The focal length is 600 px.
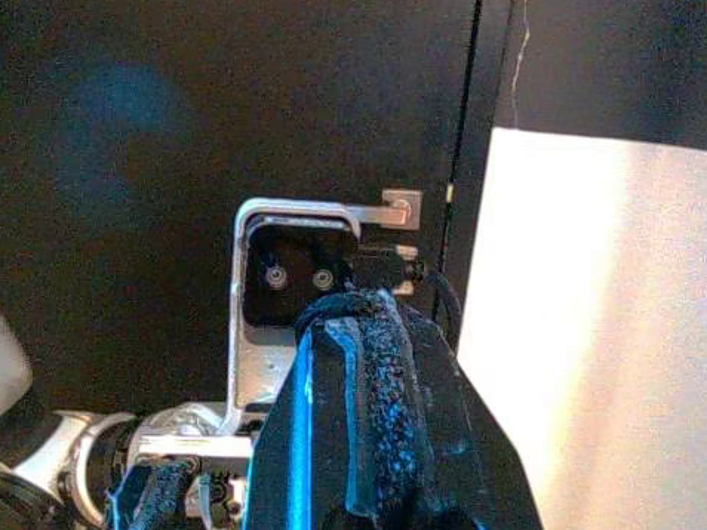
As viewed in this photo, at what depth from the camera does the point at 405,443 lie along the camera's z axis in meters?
0.071

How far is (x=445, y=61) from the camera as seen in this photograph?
0.617m

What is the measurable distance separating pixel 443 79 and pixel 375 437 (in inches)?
23.52

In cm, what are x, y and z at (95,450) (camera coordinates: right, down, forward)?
(-13.9, 10.0, 31.6)

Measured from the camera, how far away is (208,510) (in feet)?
0.535

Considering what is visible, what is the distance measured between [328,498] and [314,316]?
0.131 feet

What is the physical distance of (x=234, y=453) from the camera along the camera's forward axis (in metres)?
0.180

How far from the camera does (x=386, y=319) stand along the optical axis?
0.093 m

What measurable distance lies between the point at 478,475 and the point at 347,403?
17mm

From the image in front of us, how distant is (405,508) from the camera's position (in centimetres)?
6.6

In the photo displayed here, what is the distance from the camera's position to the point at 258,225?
0.190 meters

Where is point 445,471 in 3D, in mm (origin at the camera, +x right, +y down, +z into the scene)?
(10, 23, 69)

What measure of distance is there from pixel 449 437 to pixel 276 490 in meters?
0.021

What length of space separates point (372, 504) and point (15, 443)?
313mm

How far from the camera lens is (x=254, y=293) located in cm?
19.5

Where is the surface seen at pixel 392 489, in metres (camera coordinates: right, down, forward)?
(0.004, 0.024, 0.067)

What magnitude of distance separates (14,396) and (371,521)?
304 mm

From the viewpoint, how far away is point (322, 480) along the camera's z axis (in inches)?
2.61
